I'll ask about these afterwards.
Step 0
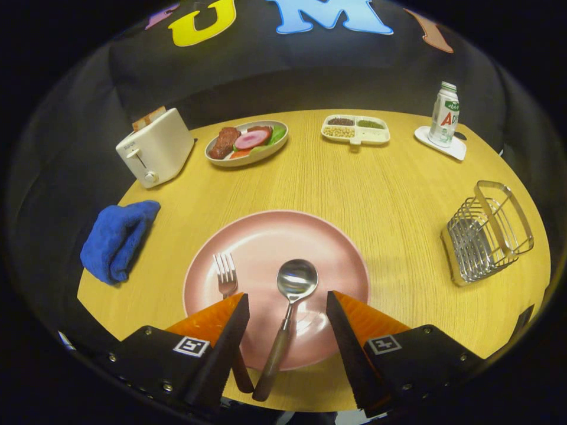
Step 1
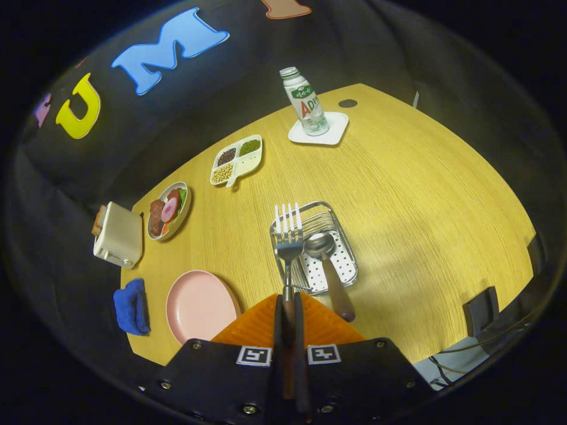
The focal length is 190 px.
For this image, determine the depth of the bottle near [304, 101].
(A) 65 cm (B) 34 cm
B

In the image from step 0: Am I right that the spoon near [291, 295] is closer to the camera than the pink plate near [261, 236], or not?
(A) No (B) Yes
B

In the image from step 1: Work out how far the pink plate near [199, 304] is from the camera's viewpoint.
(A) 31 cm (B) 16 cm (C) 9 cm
A

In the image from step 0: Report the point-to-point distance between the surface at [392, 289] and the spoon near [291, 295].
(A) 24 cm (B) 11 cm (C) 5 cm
B

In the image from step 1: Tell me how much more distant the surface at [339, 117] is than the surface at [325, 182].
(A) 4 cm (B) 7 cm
B

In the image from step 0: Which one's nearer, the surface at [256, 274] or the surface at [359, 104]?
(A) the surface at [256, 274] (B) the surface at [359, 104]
A

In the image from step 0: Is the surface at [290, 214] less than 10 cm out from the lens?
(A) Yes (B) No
B

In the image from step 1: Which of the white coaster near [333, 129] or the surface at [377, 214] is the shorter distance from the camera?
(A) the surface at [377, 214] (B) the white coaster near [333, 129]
A

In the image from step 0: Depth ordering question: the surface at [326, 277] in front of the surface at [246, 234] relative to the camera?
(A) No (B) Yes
B

